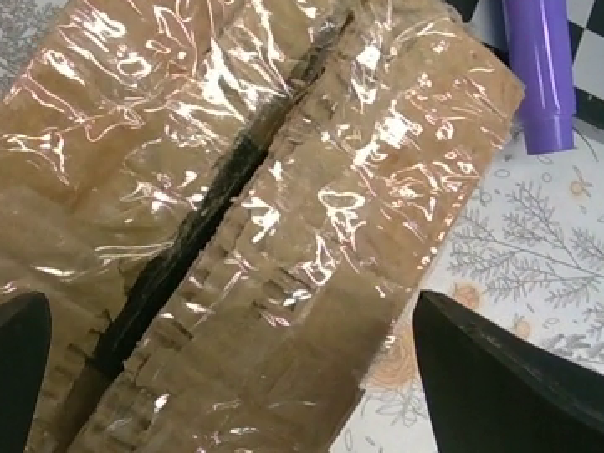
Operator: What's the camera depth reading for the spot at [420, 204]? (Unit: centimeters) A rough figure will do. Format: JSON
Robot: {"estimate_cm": 16}
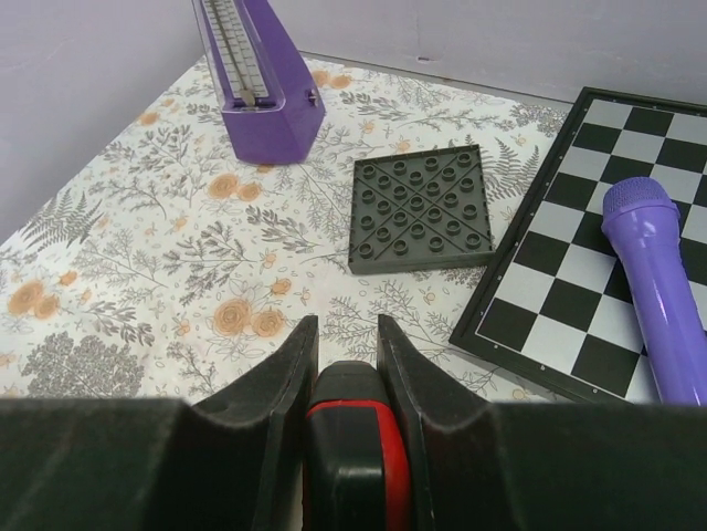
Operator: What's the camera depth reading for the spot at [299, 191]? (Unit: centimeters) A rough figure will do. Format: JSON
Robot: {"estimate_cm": 49}
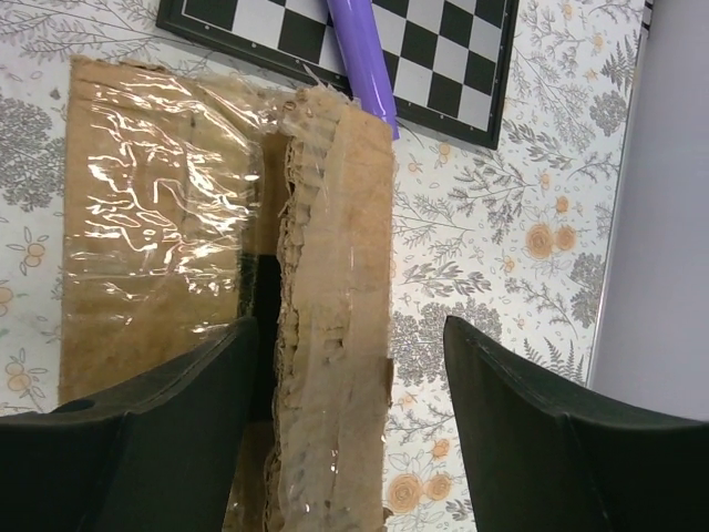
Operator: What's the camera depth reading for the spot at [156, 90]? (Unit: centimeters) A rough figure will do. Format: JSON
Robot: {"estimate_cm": 13}
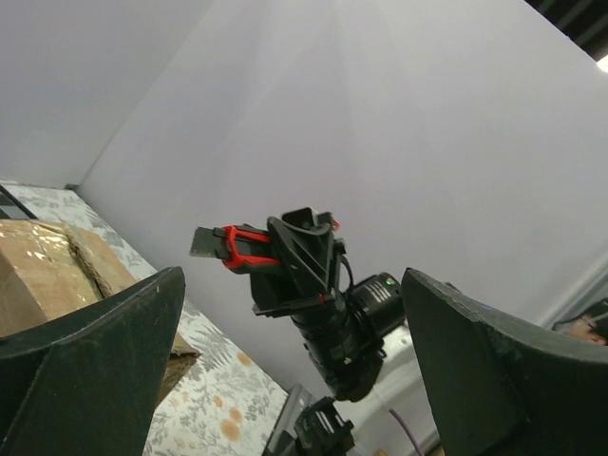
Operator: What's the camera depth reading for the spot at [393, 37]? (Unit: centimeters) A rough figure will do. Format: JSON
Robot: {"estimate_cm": 80}
